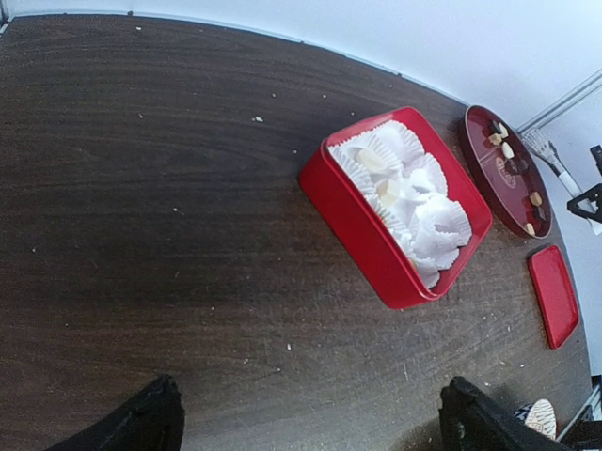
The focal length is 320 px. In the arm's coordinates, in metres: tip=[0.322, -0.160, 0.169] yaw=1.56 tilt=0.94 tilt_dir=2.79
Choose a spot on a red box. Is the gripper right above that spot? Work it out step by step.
Red box: pixel (329, 188)
Where the gripper would land: (226, 381)
Gap right in the picture ≈ 0.072 m
Gap up in the picture ≈ 0.172 m
Picture right, in the arm's axes = (cos(yaw), sin(yaw)) = (cos(1.56), sin(1.56)) = (0.011, 1.000)
Picture up, in the arm's axes = (-sin(yaw), cos(yaw)) = (-1.000, 0.011)
Move = gap right * picture right + gap up * picture up = 0.072 * (0.011, 1.000) + 0.172 * (-1.000, 0.011) = (-0.171, 0.074) m
New position = tip + move = (0.322, -0.160) + (-0.171, 0.074) = (0.151, -0.086) m
Distance to move = sqrt((-0.171)^2 + 0.074^2) = 0.186 m
Lined up (within 0.02 m)? 0.186 >= 0.02, so no
